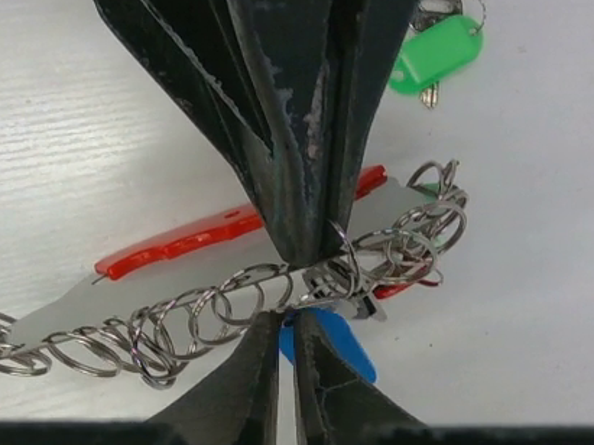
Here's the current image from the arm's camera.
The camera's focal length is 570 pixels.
Prompt: i need the depth for the spot at pixel 59,257
Reply in plain English.
Response: The estimated depth of the spot at pixel 59,257 from the camera is 22.3 centimeters.

Prompt: What's the depth to the spot at pixel 285,87? Reply in plain English.
Response: Measured from the camera, the spot at pixel 285,87 is 9.2 centimeters away.

Prompt: distance the spot at pixel 547,272 and the spot at pixel 59,257
Reply in plain English.
Response: In the real scene, the spot at pixel 547,272 and the spot at pixel 59,257 are separated by 21.5 centimeters, point to point.

Prompt: What depth does the camera see the spot at pixel 547,272 at? Reply in plain English.
Response: Seen from the camera, the spot at pixel 547,272 lies at a depth of 26.2 centimeters.

